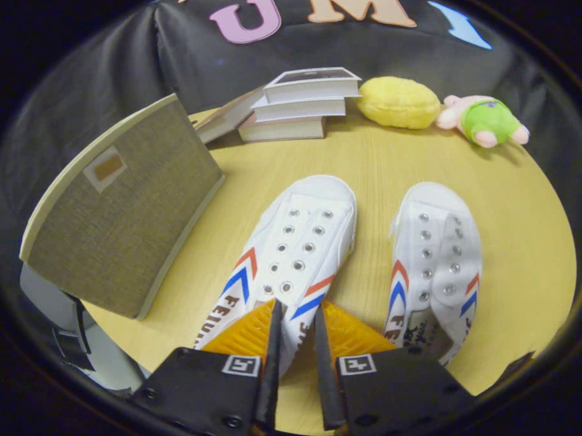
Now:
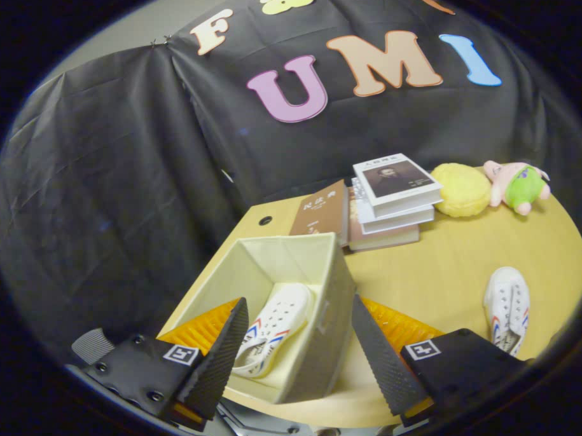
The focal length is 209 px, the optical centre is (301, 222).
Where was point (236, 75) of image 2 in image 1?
[203, 10]
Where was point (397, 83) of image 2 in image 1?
[359, 16]
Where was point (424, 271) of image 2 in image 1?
[313, 168]
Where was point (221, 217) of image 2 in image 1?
hidden
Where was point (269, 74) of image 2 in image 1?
[231, 7]
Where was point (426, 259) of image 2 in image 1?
[322, 156]
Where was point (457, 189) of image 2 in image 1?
[385, 89]
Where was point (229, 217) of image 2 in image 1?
hidden
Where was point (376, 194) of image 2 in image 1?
[279, 82]
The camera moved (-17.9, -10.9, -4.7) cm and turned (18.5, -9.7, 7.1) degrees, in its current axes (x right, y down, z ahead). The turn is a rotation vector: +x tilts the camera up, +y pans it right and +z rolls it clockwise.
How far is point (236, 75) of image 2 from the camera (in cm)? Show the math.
Same point in image 1: (203, 10)
Lens distortion: too large to triangulate
Depth by eye ≈ 67.9 cm
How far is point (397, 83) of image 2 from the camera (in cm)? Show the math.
Same point in image 1: (359, 16)
Lens distortion: too large to triangulate
Depth by eye ≈ 53.1 cm
